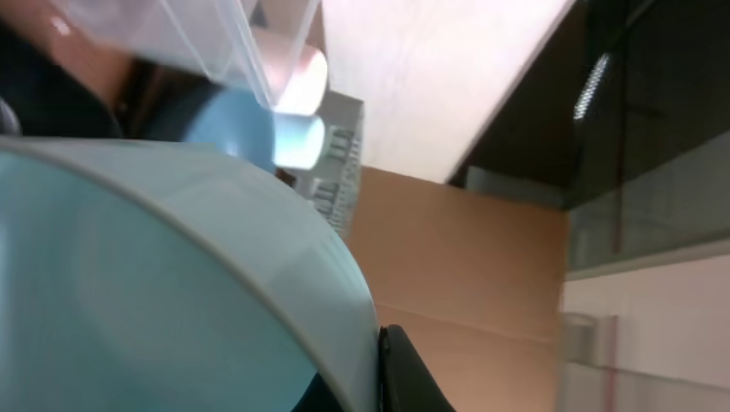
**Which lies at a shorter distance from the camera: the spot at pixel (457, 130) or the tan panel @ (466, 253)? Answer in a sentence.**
Between the spot at pixel (457, 130) and the tan panel @ (466, 253), the one that comes first in depth is the spot at pixel (457, 130).

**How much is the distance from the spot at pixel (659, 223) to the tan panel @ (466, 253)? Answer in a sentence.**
A straight line from the spot at pixel (659, 223) to the tan panel @ (466, 253) would be 107.3 centimeters long.

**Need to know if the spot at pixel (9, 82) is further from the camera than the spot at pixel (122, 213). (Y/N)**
Y

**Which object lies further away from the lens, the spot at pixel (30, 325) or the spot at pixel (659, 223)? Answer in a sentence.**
Comparing how far the spot at pixel (30, 325) and the spot at pixel (659, 223) are from the camera, the farther is the spot at pixel (659, 223).

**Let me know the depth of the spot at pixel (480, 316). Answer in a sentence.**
In camera coordinates, the spot at pixel (480, 316) has a depth of 113.1 centimeters.

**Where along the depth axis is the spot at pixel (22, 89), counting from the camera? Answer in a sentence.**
The camera sees the spot at pixel (22, 89) at a depth of 15.6 centimeters.

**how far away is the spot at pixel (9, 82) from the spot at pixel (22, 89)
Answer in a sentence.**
A string stretched from the spot at pixel (22, 89) to the spot at pixel (9, 82) would measure 0.5 centimeters.

